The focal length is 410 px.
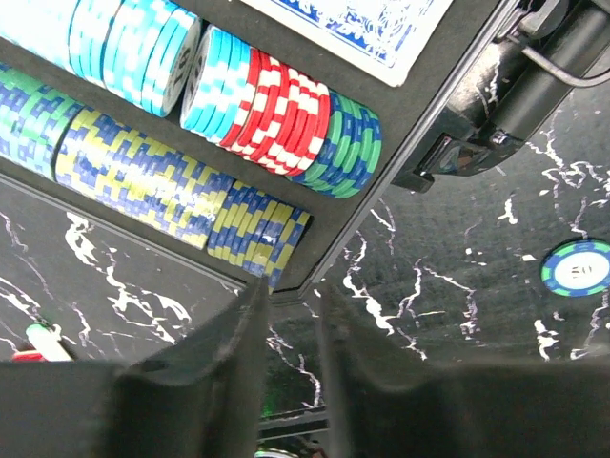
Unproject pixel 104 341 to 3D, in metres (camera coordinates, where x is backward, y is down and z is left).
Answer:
(-0.323, 0.089, 0.160)

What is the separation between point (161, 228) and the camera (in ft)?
0.575

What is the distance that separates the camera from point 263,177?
17.4 centimetres

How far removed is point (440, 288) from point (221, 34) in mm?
195

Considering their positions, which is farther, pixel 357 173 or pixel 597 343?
pixel 597 343

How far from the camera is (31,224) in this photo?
0.874 ft

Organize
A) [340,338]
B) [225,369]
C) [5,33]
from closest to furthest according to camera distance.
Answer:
[225,369]
[340,338]
[5,33]

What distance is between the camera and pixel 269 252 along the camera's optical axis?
0.576 feet

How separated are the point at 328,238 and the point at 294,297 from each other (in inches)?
1.54

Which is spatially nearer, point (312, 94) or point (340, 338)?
point (340, 338)

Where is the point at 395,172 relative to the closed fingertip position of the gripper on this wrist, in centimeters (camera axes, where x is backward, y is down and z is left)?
(-1.7, -4.2, -4.1)

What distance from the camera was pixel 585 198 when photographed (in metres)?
0.218

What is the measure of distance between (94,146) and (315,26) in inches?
3.76

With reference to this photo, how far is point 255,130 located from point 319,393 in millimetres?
249

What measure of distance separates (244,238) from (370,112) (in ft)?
0.233

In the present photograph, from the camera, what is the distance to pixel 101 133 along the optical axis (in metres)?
0.161

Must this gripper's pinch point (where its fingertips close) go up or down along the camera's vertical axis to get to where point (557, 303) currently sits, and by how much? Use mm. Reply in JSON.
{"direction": "down", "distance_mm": 28}

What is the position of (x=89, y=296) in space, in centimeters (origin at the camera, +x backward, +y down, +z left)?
(-29.7, 4.9, 15.8)

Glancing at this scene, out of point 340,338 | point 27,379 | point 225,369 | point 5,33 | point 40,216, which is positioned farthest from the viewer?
point 40,216

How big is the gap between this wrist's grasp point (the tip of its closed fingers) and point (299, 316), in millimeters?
142

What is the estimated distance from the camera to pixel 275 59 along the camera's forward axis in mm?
148

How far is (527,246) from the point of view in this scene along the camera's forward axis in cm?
23.8

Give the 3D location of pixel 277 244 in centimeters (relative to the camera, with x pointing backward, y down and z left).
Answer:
(-17.5, 0.7, 1.2)

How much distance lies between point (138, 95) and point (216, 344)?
0.102 m

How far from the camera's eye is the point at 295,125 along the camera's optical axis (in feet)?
0.478

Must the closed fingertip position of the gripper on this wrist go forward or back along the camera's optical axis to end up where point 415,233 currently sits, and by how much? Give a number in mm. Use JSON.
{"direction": "forward", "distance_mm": 91}

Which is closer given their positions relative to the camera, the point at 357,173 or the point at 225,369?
the point at 225,369
